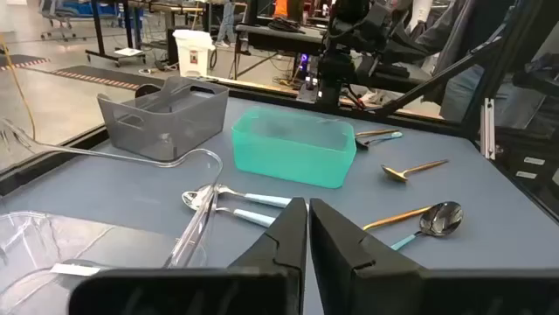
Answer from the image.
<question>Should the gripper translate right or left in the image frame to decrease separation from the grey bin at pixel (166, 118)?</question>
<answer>Left</answer>
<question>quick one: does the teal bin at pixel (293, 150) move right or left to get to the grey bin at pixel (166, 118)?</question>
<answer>Left</answer>
